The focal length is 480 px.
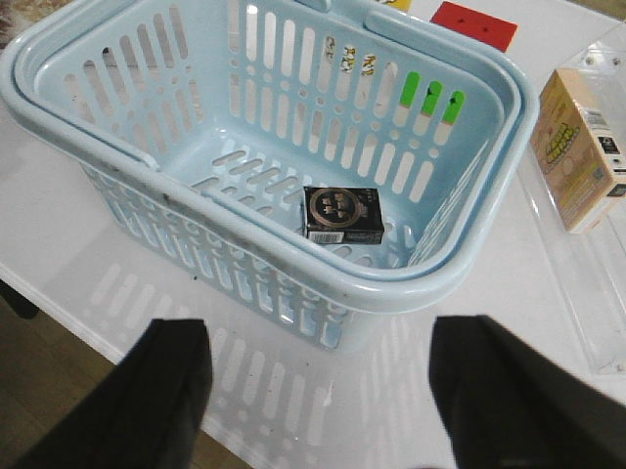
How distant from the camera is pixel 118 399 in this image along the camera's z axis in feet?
0.274

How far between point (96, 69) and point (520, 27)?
0.587 m

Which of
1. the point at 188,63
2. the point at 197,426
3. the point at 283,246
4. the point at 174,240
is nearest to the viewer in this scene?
the point at 197,426

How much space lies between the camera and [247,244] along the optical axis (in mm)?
250

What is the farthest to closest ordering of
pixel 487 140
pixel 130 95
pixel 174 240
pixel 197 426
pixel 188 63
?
pixel 188 63 > pixel 130 95 > pixel 174 240 > pixel 487 140 > pixel 197 426

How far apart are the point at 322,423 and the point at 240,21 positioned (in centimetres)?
34.1

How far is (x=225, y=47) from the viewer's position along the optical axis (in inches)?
17.66

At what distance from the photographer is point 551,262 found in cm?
47.2

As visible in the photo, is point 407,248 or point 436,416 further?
point 407,248

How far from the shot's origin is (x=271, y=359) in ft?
1.297

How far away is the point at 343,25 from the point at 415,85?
2.92 inches

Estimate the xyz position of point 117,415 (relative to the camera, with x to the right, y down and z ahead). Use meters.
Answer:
(-0.031, 0.031, 0.079)

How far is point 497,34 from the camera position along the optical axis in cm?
52.4

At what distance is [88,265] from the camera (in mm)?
431

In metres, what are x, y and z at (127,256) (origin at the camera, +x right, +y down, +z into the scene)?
(-0.165, 0.030, 0.439)

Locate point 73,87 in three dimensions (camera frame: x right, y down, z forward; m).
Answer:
(-0.170, -0.098, 0.351)

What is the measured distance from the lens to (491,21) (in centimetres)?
53.7

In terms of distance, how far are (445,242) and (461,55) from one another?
168mm

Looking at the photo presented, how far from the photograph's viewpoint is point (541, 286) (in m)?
0.455

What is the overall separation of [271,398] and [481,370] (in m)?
0.312

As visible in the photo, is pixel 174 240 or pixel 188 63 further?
pixel 188 63

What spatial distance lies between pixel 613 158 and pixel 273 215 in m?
0.313

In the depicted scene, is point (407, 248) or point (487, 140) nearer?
point (487, 140)
